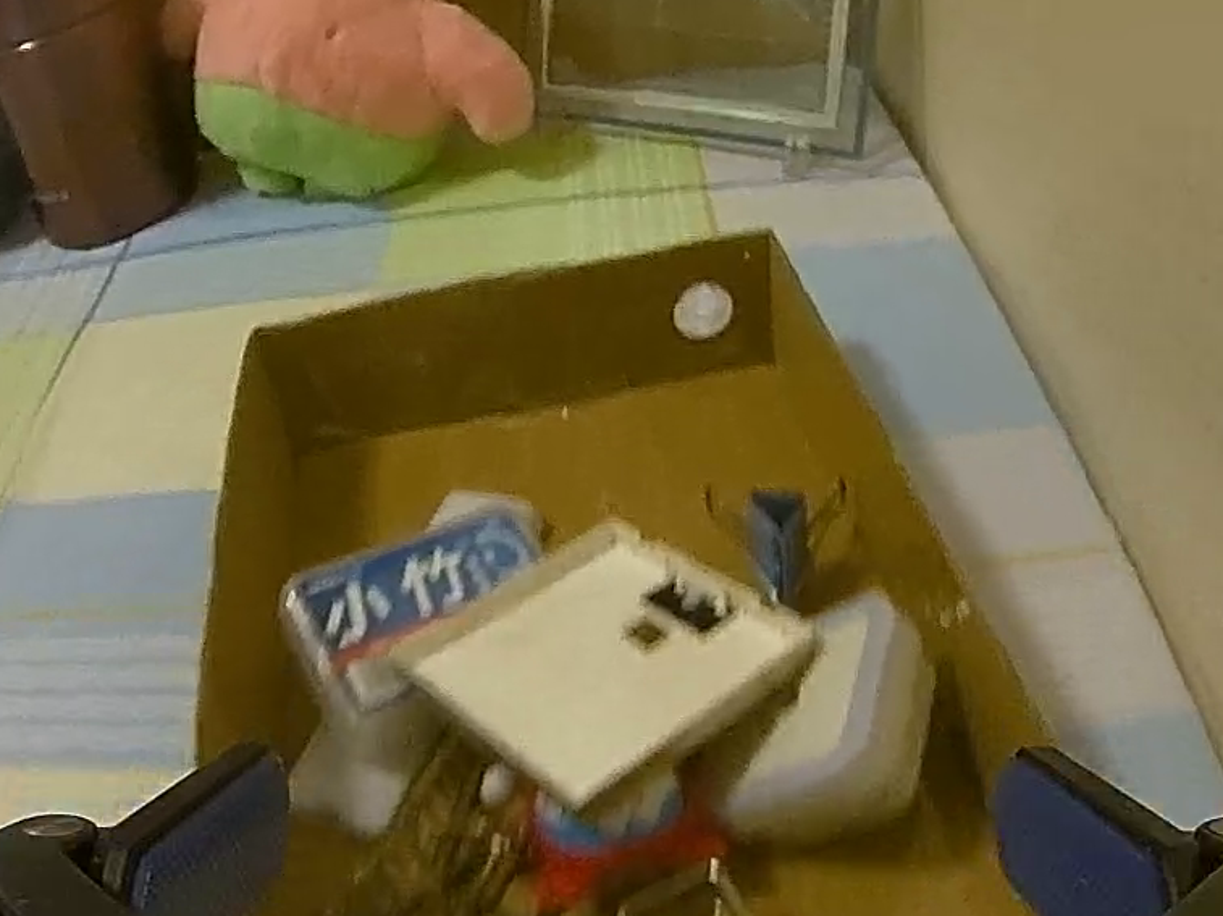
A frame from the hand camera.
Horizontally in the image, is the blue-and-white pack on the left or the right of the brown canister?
right
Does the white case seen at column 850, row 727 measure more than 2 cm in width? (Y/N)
Y
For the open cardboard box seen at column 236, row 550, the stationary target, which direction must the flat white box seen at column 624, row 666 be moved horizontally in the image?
left
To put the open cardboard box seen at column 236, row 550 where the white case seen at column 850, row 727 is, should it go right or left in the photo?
right
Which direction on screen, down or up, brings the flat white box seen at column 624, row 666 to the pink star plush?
up
